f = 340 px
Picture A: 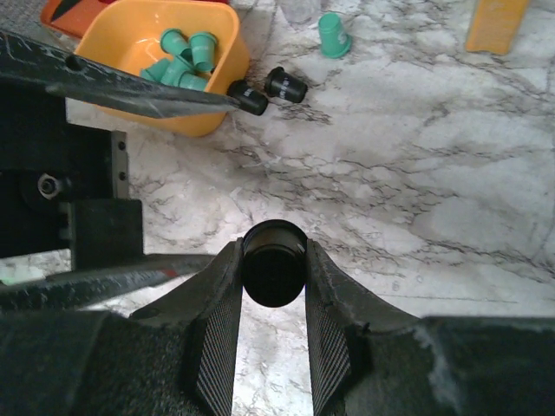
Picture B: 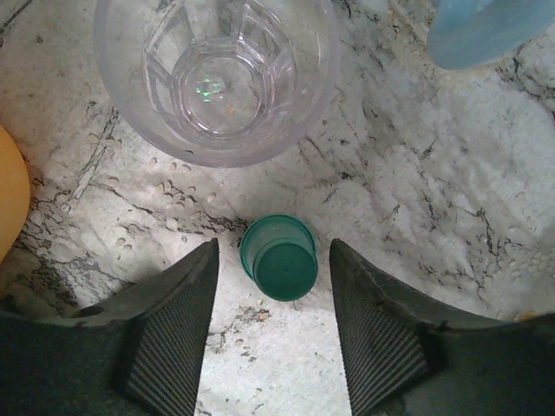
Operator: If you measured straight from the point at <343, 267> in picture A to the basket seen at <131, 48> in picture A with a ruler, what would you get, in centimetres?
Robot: They're about 45.9 centimeters apart.
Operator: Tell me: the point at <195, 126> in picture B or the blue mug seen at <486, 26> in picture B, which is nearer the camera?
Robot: It looks like the blue mug seen at <486, 26> in picture B is nearer.
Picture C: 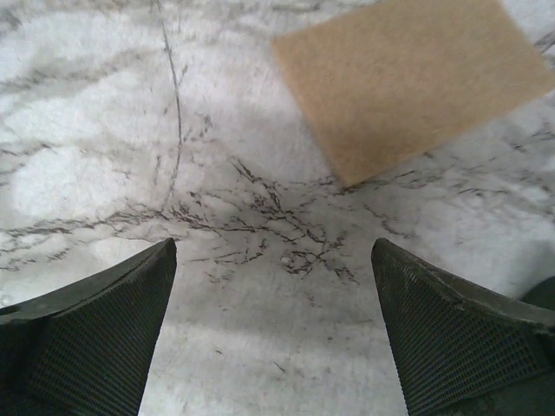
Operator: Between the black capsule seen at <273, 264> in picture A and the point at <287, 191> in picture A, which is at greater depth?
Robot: The point at <287, 191> in picture A is farther.
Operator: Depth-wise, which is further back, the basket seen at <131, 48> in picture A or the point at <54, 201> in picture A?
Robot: The basket seen at <131, 48> in picture A, I'd say.
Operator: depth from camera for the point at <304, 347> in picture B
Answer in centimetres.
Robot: Estimated at 18.0 centimeters.
